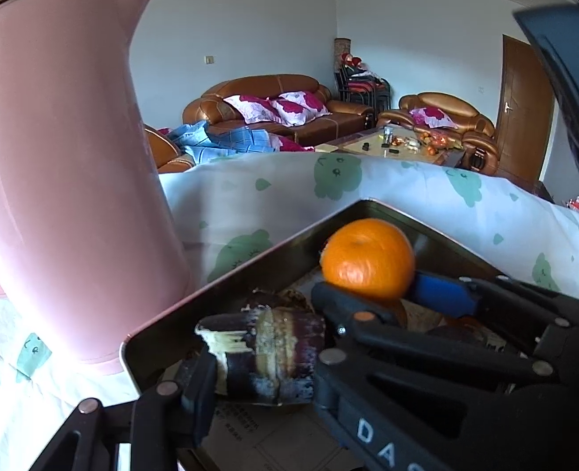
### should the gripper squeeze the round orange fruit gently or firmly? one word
gently

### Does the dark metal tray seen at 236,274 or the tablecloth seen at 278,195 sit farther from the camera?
the tablecloth

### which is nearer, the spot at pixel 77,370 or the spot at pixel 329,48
the spot at pixel 77,370

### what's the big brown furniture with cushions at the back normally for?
sitting and relaxing

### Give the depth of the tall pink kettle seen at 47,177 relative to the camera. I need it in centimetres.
roughly 8.1 cm

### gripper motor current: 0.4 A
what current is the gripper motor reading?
The gripper motor current is 0.4 A.

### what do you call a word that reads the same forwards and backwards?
a palindrome

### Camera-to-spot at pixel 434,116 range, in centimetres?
roughly 272.5 cm

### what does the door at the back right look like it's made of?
brown wood

